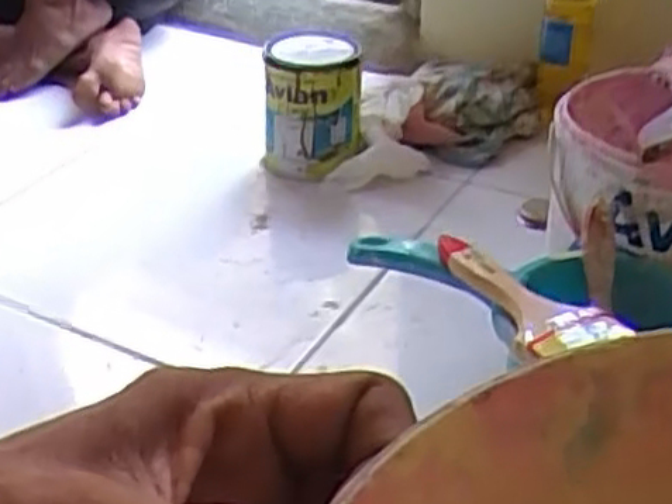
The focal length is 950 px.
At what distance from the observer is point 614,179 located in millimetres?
637

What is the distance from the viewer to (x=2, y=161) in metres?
1.232

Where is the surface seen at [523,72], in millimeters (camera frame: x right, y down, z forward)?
(221, -212, 1138)

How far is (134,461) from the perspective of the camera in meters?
0.182

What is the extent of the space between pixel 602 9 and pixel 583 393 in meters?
0.914

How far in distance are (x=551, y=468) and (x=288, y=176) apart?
82.6 cm

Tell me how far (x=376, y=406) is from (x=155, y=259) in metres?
0.999

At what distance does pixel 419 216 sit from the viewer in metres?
0.944

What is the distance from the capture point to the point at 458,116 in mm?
1020

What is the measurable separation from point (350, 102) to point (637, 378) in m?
0.792

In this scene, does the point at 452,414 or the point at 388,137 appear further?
the point at 388,137

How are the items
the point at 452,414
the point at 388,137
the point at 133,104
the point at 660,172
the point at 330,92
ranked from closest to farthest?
the point at 452,414, the point at 660,172, the point at 330,92, the point at 388,137, the point at 133,104

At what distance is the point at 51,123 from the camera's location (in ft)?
3.800

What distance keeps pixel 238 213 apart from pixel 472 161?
0.260m

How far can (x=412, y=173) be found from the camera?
1.019m

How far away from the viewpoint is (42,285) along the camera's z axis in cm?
131.0

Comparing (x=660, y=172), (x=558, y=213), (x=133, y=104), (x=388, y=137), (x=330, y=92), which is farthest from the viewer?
(x=133, y=104)

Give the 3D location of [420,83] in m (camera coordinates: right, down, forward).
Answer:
(0.090, -0.179, 1.018)

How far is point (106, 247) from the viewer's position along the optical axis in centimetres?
117.7

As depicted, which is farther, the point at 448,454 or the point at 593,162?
the point at 593,162

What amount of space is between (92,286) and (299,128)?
0.410 m

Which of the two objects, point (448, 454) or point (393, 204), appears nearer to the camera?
point (448, 454)

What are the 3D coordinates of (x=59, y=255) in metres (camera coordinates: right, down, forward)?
(-0.370, 0.005, 1.266)
